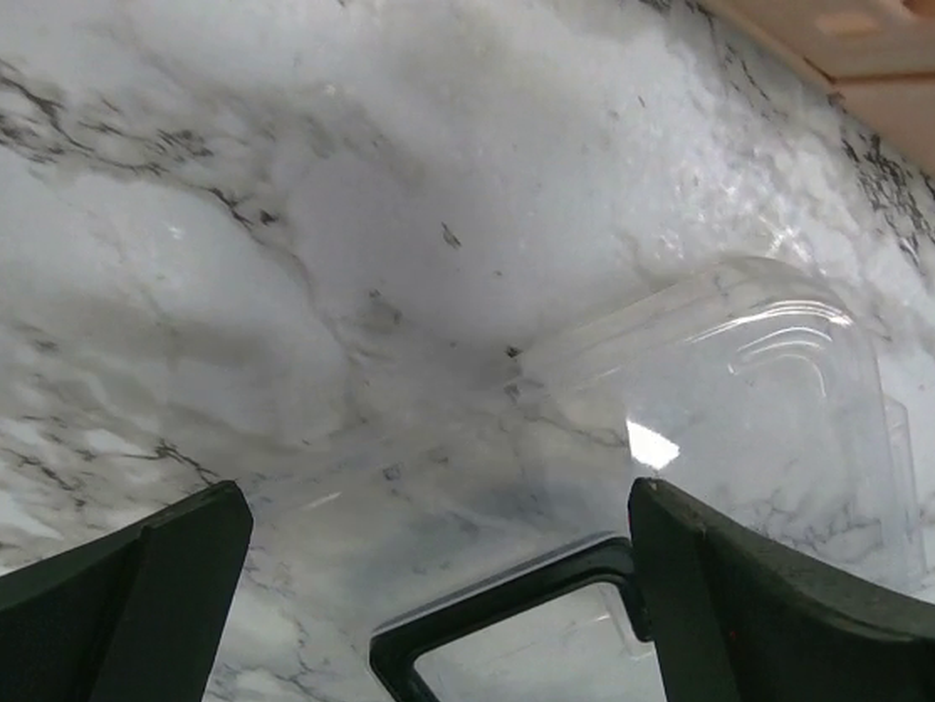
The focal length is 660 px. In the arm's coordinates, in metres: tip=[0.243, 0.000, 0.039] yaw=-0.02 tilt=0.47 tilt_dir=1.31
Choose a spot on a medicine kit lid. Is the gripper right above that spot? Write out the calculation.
Medicine kit lid: at (402, 612)
Where the gripper would land: (428, 440)
Offset right in the image ≈ -0.010 m
Offset up in the image ≈ -0.058 m
Image right, in the arm's axes = (cos(yaw), sin(yaw)) = (cos(-0.02), sin(-0.02)) = (1.000, -0.020)
Image up, in the arm's axes = (-sin(yaw), cos(yaw)) = (0.020, 1.000)
Move = offset right · image right + offset up · image up = -0.010 · (1.000, -0.020) + (-0.058) · (0.020, 1.000) = (-0.011, -0.058) m
Target = tip + move = (0.243, 0.000) + (-0.011, -0.058) = (0.232, -0.058) m
Length of the move = √((-0.011)² + (-0.058)²) = 0.059 m
Lined up (within 0.02 m)? 0.059 ≥ 0.02, so no
